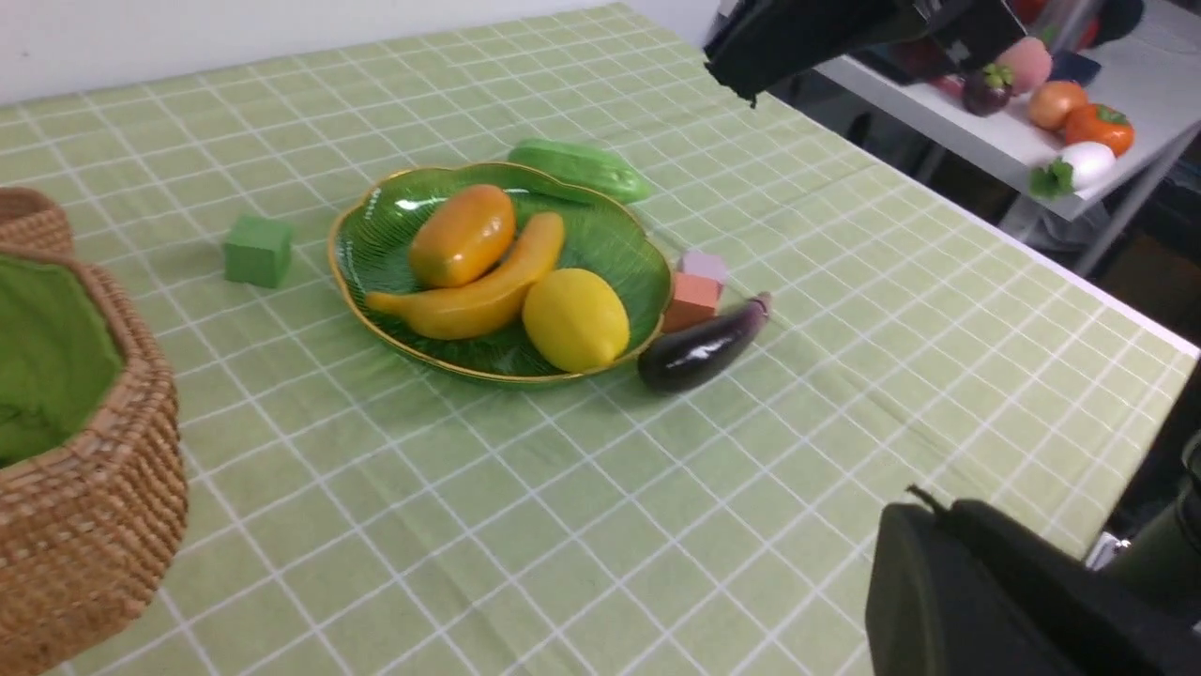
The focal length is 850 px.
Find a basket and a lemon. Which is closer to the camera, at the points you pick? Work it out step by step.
Basket: at (94, 499), depth ≈ 33.2 cm
Lemon: at (573, 311), depth ≈ 54.5 cm
Depths: 33.2 < 54.5
Answer: basket
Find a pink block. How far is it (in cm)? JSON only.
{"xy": [702, 268], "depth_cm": 63.3}
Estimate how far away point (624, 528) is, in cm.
52.4
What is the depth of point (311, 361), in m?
0.561
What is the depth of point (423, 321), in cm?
55.3
